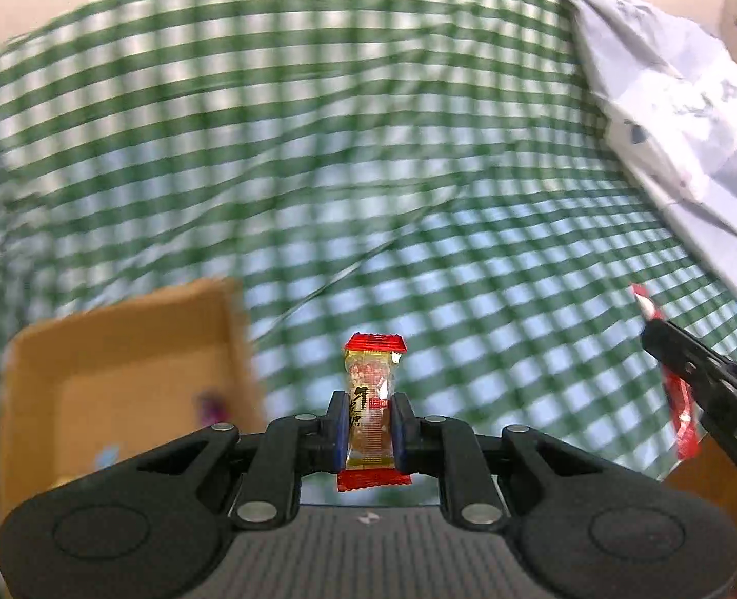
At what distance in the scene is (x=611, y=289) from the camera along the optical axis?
20.70 inches

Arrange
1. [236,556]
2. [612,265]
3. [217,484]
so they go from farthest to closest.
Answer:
[612,265], [217,484], [236,556]

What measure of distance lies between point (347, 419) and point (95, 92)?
0.582 metres

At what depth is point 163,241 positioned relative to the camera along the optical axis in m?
0.503

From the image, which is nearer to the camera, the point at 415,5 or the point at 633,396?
the point at 633,396

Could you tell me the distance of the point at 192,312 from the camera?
0.365m

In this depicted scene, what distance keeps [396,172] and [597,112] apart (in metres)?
0.569

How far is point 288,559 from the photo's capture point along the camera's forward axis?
47 millimetres

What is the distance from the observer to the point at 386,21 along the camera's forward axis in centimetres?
48.5

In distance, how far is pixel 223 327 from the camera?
398mm

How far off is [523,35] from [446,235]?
44.6cm

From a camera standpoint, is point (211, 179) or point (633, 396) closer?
point (633, 396)

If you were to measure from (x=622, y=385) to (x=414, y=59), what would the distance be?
0.561 metres

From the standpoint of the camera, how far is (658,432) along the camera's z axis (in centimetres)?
36.9

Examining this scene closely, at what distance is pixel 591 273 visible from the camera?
1.789 feet

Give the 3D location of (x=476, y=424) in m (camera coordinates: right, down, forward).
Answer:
(0.118, 0.136, 0.391)

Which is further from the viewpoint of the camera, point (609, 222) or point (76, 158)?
point (609, 222)

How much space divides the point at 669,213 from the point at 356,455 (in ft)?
2.794

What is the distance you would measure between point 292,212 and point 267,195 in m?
0.049

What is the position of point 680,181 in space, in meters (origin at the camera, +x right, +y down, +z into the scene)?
(0.673, -0.261, 0.590)

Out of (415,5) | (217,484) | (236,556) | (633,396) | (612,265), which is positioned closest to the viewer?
(236,556)

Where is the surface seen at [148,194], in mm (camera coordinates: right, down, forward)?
(-335, -162, 498)

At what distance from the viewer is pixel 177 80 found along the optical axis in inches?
17.01
